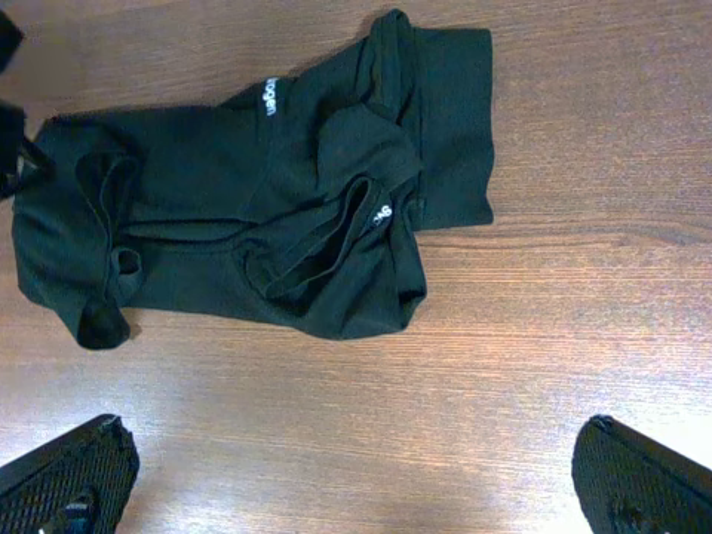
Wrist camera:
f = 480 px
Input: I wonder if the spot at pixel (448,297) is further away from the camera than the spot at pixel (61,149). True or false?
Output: False
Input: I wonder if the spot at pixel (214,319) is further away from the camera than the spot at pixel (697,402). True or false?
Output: True
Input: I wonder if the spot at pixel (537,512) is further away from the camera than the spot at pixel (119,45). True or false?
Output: False
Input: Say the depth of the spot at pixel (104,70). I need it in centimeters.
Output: 50.9 centimetres
